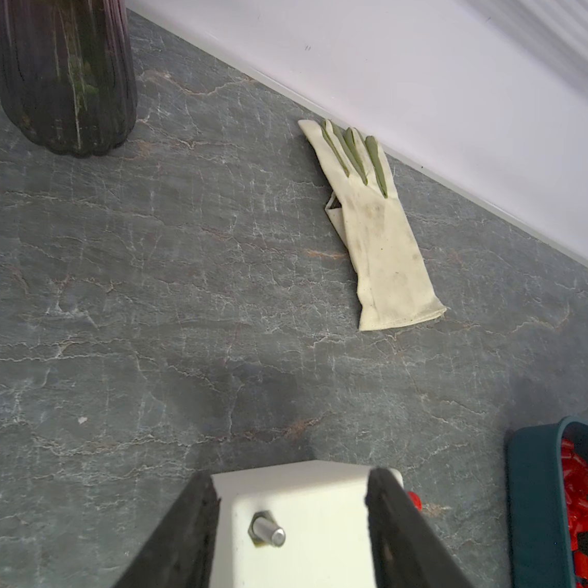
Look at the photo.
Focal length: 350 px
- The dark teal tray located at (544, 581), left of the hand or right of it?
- Right
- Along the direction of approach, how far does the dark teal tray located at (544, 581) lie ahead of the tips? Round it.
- 11 cm
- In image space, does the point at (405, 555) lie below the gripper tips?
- Yes
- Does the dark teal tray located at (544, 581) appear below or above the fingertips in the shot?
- Below
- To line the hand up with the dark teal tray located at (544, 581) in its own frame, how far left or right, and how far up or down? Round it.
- 24 cm to the right, 28 cm down
